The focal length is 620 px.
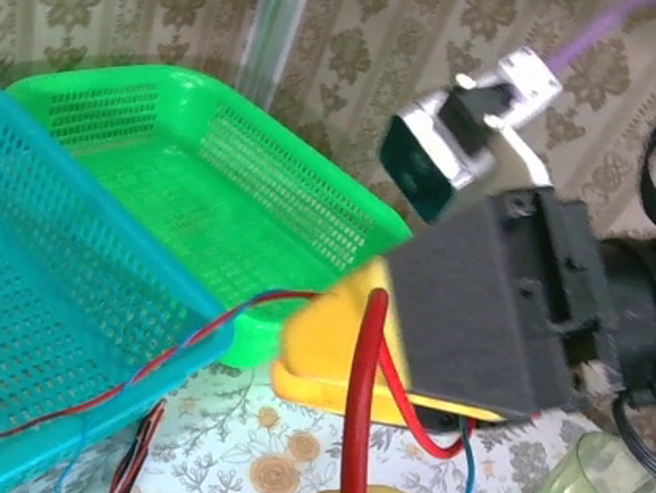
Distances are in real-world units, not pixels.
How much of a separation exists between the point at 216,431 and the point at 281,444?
0.054m

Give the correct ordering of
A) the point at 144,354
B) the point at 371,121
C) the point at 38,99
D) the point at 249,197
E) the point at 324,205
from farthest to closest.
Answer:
the point at 371,121, the point at 249,197, the point at 324,205, the point at 38,99, the point at 144,354

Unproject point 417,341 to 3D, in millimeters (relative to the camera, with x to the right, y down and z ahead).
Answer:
(22, 24, 153)

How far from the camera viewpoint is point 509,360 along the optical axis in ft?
0.501

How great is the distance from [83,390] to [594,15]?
23.10 inches

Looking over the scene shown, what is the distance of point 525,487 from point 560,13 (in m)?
0.474

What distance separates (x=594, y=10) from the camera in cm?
62.1

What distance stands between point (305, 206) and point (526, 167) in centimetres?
49.6

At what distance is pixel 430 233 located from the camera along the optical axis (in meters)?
0.161

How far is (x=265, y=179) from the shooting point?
28.61 inches

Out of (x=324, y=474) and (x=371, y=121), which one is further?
(x=371, y=121)

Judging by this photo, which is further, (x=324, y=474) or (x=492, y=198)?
(x=324, y=474)

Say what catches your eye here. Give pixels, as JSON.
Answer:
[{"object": "red cable", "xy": [355, 444]}]

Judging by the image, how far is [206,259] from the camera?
0.640m

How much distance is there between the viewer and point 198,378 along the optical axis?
52.3 cm

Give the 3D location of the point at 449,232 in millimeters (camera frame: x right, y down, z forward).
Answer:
(32, -4, 161)

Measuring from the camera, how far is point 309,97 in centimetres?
86.9

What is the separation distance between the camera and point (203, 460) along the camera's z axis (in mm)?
464
